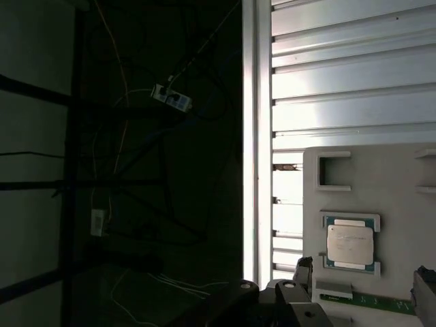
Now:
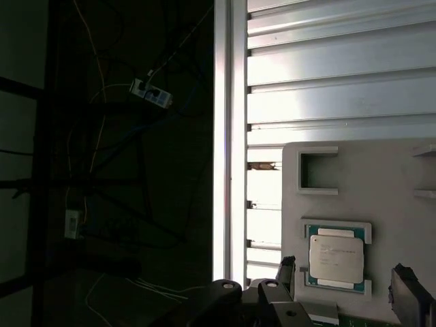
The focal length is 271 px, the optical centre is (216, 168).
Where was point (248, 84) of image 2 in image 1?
[272, 97]
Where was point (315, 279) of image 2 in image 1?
[332, 262]
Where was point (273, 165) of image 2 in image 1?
[295, 167]
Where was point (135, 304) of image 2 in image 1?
[157, 298]
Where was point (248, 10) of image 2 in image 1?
[273, 34]
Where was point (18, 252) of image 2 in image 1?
[50, 248]
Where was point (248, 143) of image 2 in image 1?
[274, 148]
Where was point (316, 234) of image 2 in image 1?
[333, 224]
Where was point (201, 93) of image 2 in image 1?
[220, 97]
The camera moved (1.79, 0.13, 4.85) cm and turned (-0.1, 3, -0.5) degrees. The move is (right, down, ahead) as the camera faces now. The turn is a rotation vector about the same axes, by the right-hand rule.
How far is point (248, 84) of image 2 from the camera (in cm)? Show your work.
In image 1: (272, 97)
Lens distortion: small
Corrected for the turn = (272, 97) rotated by (0.1, -3, 0.5) degrees = (258, 98)
Parallax in y = 98 - 84 = 14 px
Pixels from centre = 98 - 168 = -70 px
Depth = (focal length · move down - pixels from centre · move ahead) / parallax = (271 · 0.13 - (-70) · 4.85) / 14 = (35.23 - (-339.5)) / 14 = 374.73 / 14 = 26.8 cm
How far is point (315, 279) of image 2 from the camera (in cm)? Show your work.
In image 1: (332, 262)
Lens distortion: small
Corrected for the turn = (332, 262) rotated by (0.1, -3, 0.5) degrees = (315, 260)
Parallax in y = 260 - 279 = -19 px
Pixels from centre = 260 - 168 = 92 px
Depth = (focal length · move down - pixels from centre · move ahead) / parallax = (271 · 0.13 - 92 · 4.85) / (-19) = (35.23 - 446.2) / (-19) = -410.97 / (-19) = 21.6 cm
